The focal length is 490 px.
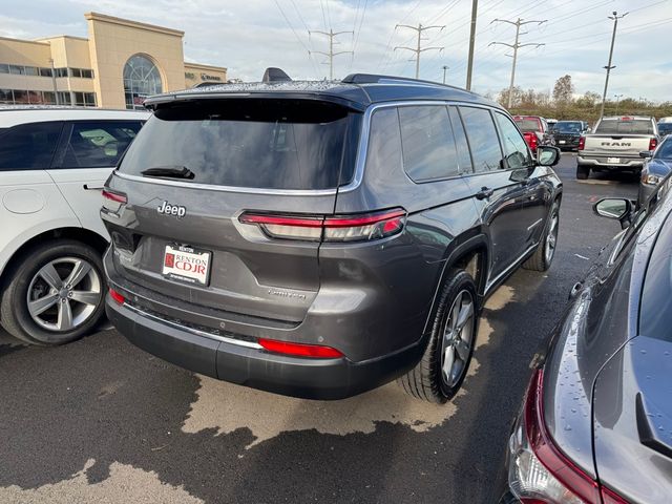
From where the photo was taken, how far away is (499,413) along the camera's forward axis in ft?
9.61

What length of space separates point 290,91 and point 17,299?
2646 millimetres

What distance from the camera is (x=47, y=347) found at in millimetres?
3750

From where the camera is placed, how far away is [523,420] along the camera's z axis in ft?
4.38

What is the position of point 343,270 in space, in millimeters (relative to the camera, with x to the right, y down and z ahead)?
(34, 78, 2088)

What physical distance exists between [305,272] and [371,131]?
0.74m

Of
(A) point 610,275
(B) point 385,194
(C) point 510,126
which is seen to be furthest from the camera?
(C) point 510,126

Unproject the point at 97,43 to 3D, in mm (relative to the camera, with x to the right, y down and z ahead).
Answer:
(-23605, -20596, 48344)

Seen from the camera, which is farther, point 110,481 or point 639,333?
point 110,481

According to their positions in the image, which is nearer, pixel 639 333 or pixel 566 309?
pixel 639 333

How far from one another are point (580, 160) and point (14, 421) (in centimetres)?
1510

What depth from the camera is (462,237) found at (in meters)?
2.82

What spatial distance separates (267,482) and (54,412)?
4.86ft

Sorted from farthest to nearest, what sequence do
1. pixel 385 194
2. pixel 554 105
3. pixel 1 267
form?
pixel 554 105 → pixel 1 267 → pixel 385 194

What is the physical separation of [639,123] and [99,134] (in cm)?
1567

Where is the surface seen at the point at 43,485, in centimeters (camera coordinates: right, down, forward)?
(-141, 113, 237)

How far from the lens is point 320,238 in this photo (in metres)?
2.07

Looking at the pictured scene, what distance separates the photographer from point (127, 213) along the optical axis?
2.62 meters

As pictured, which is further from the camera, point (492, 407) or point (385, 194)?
point (492, 407)

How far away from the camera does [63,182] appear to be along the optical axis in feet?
12.1

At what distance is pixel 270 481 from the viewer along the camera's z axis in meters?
2.39

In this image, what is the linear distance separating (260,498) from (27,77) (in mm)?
64927

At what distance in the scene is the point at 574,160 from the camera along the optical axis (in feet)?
73.7
